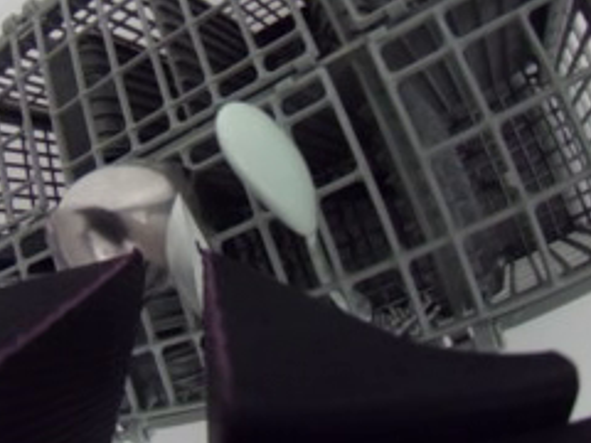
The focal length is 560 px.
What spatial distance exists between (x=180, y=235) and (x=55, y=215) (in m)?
0.036

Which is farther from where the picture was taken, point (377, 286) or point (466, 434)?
point (377, 286)

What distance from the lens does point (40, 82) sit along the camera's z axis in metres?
0.170

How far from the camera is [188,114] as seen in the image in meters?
0.145

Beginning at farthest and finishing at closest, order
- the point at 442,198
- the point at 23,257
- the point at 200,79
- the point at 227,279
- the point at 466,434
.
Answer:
the point at 23,257 > the point at 200,79 > the point at 442,198 > the point at 227,279 > the point at 466,434

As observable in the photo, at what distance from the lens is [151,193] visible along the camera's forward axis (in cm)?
12.7

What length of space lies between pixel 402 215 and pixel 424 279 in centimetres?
1.6

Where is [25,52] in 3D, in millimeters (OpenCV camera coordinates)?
(-96, -58, 175)

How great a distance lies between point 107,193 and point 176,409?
6.4 centimetres

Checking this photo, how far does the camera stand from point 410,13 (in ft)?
0.392

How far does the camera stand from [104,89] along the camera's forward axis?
0.519 feet

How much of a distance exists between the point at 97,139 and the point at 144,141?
1.7 cm

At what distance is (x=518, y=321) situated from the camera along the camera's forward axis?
0.117m

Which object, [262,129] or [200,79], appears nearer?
[262,129]

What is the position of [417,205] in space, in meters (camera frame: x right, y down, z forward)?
(0.027, -0.003, 0.123)

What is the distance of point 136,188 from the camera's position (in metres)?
0.127

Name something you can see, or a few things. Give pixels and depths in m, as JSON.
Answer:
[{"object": "upright metal spoon", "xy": [121, 230], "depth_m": 0.123}]

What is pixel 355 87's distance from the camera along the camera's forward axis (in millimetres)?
129
